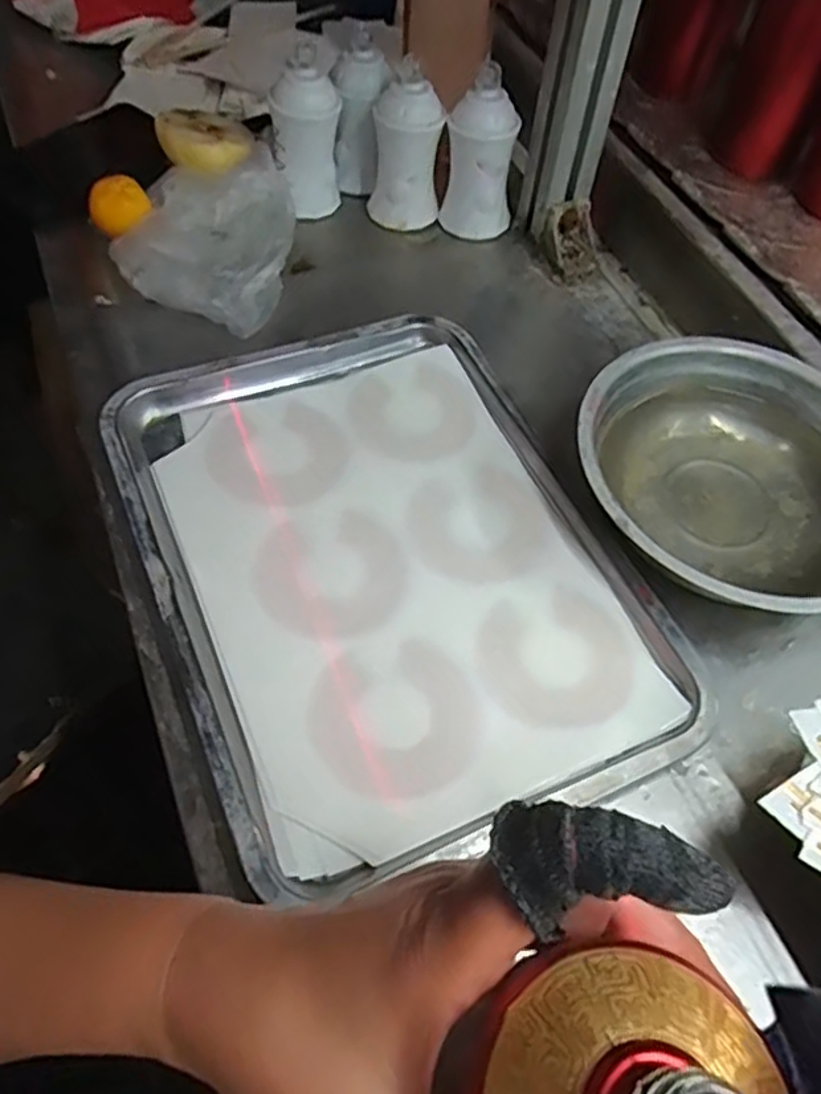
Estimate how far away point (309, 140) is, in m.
0.577
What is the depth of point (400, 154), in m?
0.583
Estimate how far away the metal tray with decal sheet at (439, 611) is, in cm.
44.1
